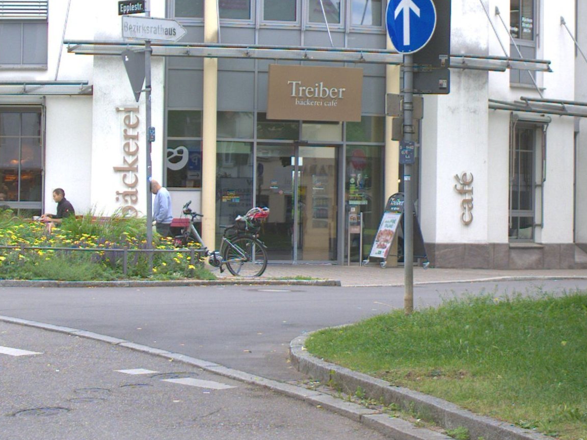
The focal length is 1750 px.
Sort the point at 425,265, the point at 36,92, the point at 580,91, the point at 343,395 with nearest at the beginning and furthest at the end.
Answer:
the point at 343,395, the point at 36,92, the point at 425,265, the point at 580,91

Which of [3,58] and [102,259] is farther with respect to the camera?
[3,58]

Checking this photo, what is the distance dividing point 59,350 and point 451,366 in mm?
4212

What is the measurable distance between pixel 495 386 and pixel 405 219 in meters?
22.4

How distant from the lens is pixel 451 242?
33.6m

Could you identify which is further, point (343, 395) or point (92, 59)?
point (92, 59)

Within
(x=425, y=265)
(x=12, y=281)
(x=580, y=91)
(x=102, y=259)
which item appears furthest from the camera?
(x=580, y=91)

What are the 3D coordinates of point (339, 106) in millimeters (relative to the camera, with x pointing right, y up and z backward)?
(844, 2092, -32425)

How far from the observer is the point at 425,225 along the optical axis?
108ft

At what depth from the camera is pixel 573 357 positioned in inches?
452

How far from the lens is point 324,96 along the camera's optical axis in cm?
3235

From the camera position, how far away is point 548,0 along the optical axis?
118ft

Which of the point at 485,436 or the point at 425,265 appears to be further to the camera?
the point at 425,265

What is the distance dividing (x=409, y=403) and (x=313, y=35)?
2325 centimetres

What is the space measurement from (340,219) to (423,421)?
2530 cm

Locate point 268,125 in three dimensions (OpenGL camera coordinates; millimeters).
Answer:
(-457, 1763, -32591)

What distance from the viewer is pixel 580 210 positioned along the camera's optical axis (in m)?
36.6

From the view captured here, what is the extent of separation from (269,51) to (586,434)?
74.4 feet

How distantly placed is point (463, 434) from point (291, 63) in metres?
23.4

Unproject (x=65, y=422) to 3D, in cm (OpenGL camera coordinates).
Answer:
(-135, -120, -1036)

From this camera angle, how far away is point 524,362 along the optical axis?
37.5ft

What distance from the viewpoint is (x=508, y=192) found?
34.9 meters

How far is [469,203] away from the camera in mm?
33842
